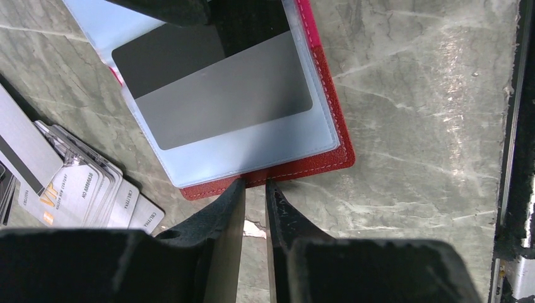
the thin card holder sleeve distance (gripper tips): 5 centimetres
